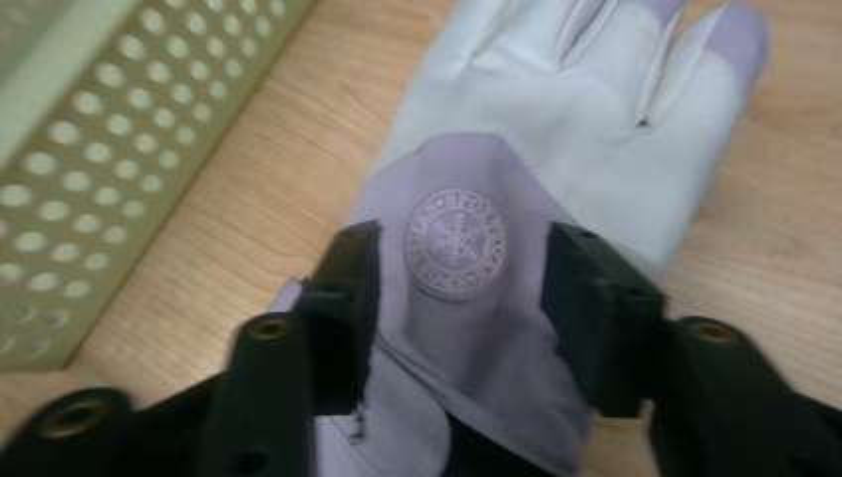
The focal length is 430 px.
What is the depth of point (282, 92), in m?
0.249
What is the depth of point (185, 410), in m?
0.061
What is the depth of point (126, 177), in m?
0.202
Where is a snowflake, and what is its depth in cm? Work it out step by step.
Pixel: (457, 239)
Opposite edges: (433, 240), (483, 240)
Size in the image = 483 − 433 = 50 px
Real size ≈ 1.1 cm
Distance = focal length × real size / size in the image = 430 × 1.1 / 50 = 9.5 cm
